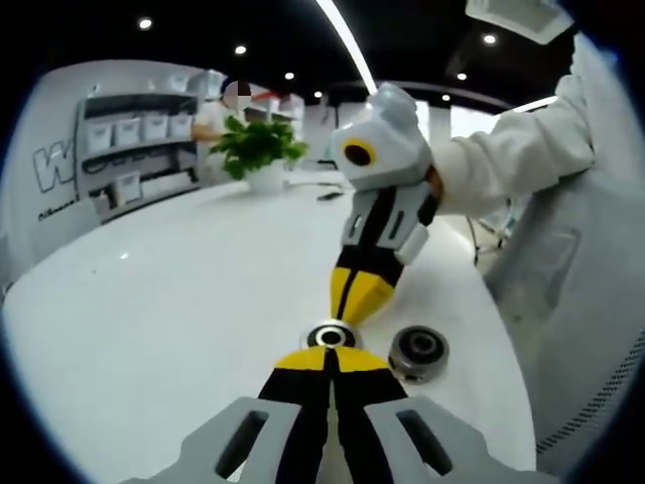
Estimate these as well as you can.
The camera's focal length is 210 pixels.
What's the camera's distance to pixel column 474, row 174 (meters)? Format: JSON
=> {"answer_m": 0.194}
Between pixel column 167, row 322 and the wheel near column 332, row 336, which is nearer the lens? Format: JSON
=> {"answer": "wheel near column 332, row 336"}
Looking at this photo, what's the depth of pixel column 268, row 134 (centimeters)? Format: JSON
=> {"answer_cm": 63.4}
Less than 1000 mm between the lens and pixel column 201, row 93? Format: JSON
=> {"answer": false}
